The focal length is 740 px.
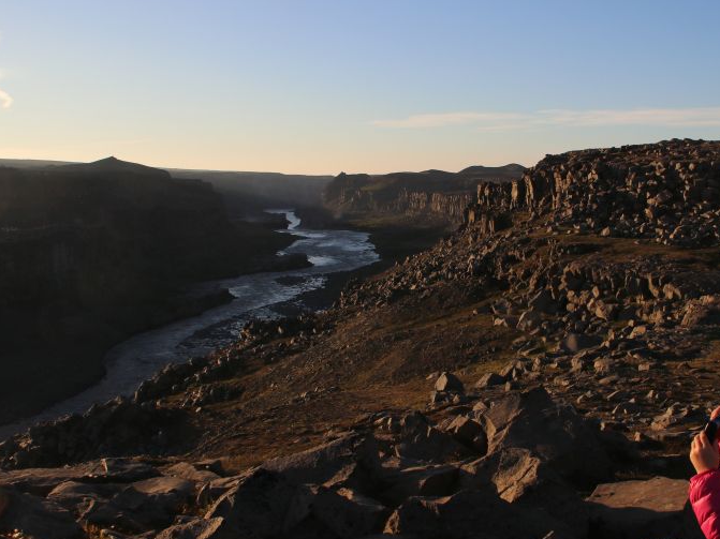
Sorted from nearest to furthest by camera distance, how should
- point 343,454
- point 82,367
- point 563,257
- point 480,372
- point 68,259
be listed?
point 343,454 → point 480,372 → point 563,257 → point 82,367 → point 68,259

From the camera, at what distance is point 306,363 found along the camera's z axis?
34.5 meters

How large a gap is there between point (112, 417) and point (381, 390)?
10.6 metres

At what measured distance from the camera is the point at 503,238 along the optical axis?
4003 centimetres

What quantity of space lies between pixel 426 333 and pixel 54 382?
2467cm

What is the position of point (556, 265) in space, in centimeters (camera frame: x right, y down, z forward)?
(885, -19, 3284)

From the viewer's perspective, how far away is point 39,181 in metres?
79.7

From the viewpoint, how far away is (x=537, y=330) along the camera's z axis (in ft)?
90.7

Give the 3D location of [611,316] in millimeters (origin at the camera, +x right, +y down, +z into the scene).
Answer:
(9215, 1743, 26619)

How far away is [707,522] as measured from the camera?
151 inches

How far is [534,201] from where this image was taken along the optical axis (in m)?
44.2

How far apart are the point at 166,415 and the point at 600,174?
24630mm

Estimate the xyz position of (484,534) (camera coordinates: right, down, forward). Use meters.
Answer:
(1.35, 2.86, 7.99)

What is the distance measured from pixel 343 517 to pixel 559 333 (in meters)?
19.5

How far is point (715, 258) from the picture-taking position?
89.8 ft

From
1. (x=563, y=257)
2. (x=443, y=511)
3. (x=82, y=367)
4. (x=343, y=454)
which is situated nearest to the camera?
(x=443, y=511)

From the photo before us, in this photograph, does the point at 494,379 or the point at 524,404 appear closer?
the point at 524,404

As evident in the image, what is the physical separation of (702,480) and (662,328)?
1949 cm

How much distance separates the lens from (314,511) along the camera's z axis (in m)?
8.47

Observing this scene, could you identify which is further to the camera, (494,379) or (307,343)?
(307,343)

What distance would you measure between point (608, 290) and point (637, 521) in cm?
2151

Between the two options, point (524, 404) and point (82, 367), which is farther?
point (82, 367)

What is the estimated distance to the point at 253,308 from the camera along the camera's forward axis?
66076 mm
